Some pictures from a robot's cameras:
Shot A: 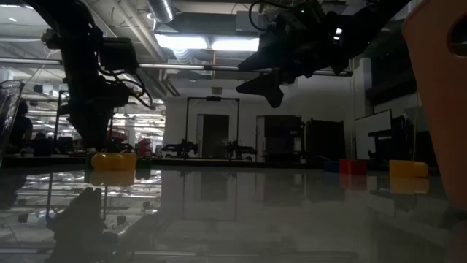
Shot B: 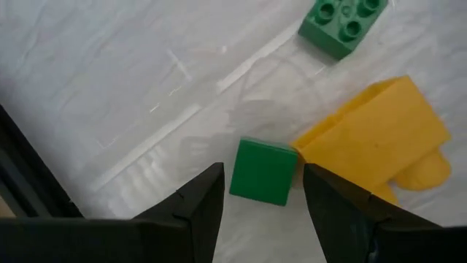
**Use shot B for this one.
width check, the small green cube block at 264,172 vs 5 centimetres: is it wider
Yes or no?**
No

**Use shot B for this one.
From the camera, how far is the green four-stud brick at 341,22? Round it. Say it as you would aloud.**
Twelve centimetres

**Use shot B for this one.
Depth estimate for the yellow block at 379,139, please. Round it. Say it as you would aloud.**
Eleven centimetres

